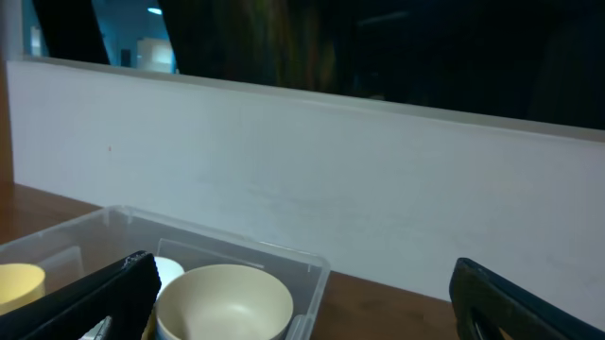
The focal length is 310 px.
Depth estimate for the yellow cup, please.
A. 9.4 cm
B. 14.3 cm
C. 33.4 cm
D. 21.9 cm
C
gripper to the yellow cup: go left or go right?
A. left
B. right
A
